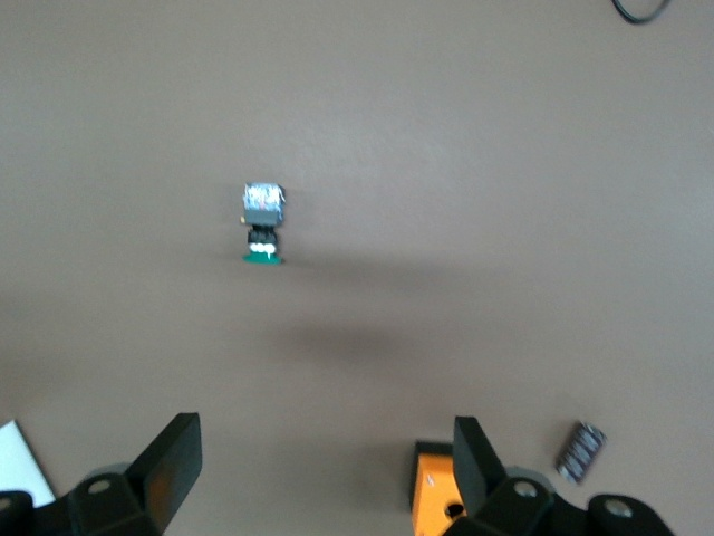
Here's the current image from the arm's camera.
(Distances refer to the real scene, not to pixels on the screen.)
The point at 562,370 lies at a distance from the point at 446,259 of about 0.18 metres.
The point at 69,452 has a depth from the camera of 0.49 metres.
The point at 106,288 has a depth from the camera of 0.46 metres.
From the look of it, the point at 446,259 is 0.46 metres from the camera.
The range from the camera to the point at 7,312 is 0.46 metres.
